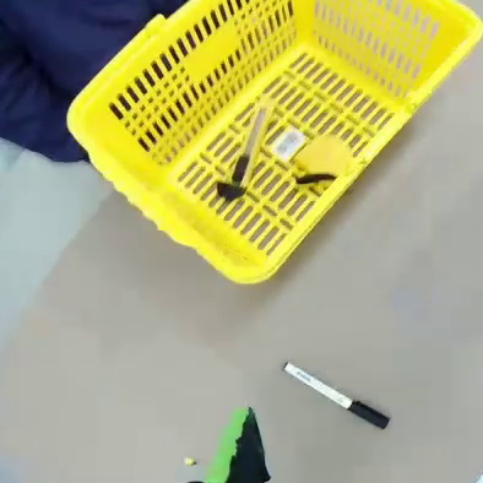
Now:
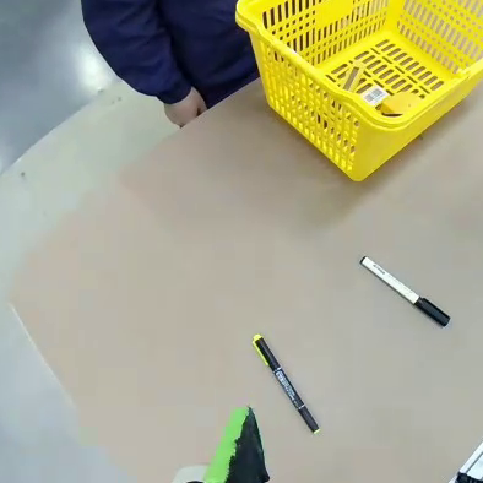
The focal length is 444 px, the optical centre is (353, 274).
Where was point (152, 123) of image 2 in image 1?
hidden
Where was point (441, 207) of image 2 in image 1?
[377, 283]
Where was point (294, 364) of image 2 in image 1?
hidden
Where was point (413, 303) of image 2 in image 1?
[347, 408]
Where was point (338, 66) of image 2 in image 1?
[244, 109]
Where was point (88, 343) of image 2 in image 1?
[47, 465]
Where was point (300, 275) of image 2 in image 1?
[221, 389]
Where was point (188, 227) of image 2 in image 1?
[105, 346]
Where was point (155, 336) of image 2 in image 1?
[99, 458]
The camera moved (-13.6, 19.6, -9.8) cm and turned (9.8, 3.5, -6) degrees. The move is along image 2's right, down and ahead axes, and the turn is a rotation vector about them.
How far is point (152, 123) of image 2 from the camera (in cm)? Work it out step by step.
Same point in image 1: hidden, so can't triangulate
Depth by eye ≈ 157.4 cm
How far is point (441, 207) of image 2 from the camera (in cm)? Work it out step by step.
Same point in image 1: (377, 283)
Lens distortion: small
Without the rotation = (377, 283) rotated by (-9.8, -3.5, 6) degrees = (345, 361)
Shift in y = 361 − 207 = 154 px
Pixels from centre = 361 − 274 = 87 px
Depth = (focal length × move down − pixels from centre × move ahead) / shift = (444 × 19.6 − 87 × (-9.8)) / 154 = (8702.4 − (-852.6)) / 154 = 9555 / 154 = 62.0 cm
